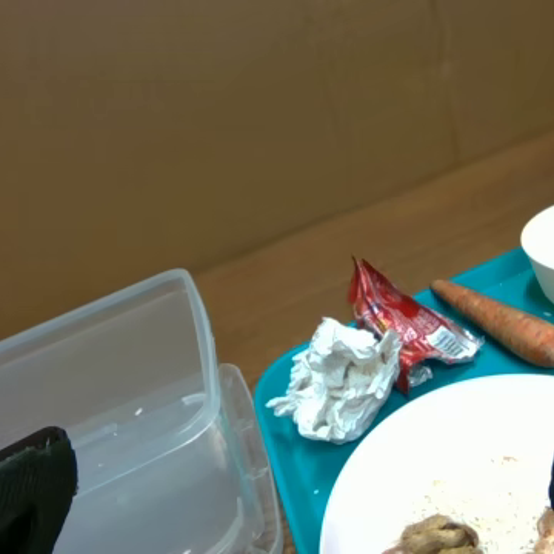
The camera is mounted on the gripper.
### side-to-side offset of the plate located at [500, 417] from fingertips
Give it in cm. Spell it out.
right: eleven centimetres

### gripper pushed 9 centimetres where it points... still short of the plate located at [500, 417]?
yes

